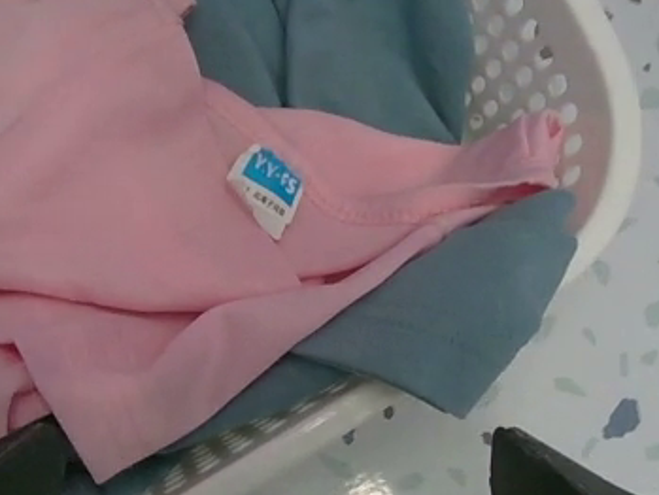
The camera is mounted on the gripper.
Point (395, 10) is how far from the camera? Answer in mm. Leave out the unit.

306

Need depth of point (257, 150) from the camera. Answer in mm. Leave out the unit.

250

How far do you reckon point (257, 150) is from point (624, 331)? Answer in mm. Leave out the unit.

182

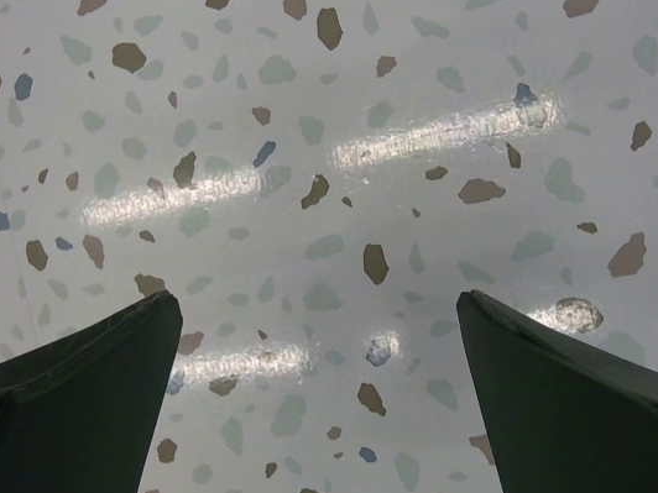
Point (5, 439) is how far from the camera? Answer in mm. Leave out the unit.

68

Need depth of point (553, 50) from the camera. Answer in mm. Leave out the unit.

219

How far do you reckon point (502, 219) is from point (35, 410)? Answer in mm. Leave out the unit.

206

